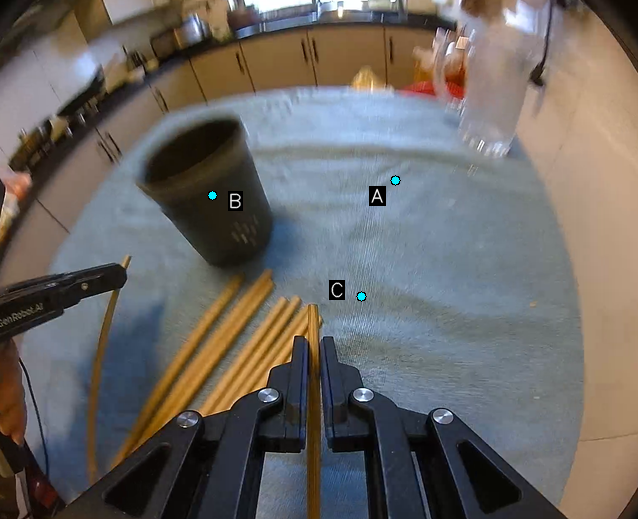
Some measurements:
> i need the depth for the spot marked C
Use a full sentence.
The distance between the lens and the spot marked C is 17.8 cm.
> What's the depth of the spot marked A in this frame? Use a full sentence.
Along the camera's viewing axis, the spot marked A is 23.4 cm out.
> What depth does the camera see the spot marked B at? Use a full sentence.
The camera is separated from the spot marked B by 14.3 cm.
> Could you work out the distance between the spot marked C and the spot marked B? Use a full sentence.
The straight-line distance between the spot marked C and the spot marked B is 11.8 cm.
